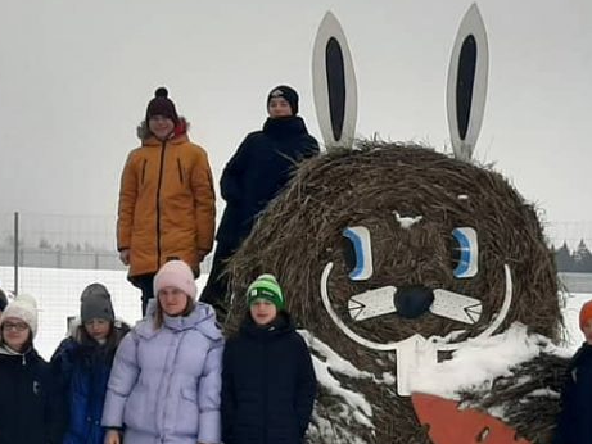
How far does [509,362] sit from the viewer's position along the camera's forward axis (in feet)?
15.5

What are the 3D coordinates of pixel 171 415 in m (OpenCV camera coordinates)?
(-0.54, 0.84, 4.27)

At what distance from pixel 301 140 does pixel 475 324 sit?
4.52 ft

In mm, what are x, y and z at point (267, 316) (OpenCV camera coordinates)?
(-127, 425, 4435)

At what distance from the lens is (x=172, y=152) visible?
533cm

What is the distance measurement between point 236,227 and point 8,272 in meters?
15.8

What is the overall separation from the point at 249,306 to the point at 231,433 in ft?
1.90

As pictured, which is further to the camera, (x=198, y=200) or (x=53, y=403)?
(x=198, y=200)

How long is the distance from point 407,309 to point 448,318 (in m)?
0.22

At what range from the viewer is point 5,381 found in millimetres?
4392

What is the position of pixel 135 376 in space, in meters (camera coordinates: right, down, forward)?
(-0.72, 0.69, 4.41)

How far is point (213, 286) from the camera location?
5358 millimetres

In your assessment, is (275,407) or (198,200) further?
(198,200)

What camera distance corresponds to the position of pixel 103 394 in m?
4.52

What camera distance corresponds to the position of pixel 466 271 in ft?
15.8

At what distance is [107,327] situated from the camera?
4.62 meters

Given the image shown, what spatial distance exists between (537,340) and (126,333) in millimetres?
2019

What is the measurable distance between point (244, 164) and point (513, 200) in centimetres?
145

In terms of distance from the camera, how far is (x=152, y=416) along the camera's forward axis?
429cm

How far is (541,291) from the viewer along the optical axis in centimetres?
489
